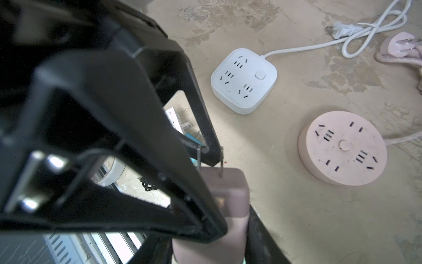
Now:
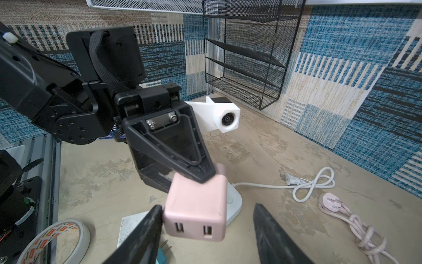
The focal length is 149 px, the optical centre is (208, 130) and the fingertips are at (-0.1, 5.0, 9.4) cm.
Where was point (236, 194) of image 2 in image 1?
[268, 66]
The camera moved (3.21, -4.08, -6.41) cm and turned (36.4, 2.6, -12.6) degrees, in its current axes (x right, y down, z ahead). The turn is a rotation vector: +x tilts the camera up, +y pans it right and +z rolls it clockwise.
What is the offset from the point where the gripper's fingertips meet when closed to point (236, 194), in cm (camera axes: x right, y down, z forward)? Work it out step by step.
In image 1: (268, 66)
Lens distortion: small
Without the rotation = (268, 66) rotated by (-36.4, -2.6, 12.6) degrees = (260, 178)
Shift in x = 260 - 236 = 24 px
Pixels from centre = 260 - 208 = 52 px
Depth = (focal length × move right - pixels from centre × move ahead) / shift = (149 × 3.21 - 52 × (-6.41)) / 24 = (478.29 - (-333.32)) / 24 = 811.61 / 24 = 33.8 cm
Right of the camera ≈ 6.3 cm
Down from the camera ≈ 13.6 cm
From the fingertips = (right, down, depth) - fingertips = (6.3, 13.6, 33.8) - (-0.1, 5.0, 9.4) = (6.4, 8.6, 24.4) cm
Between the fingers? no
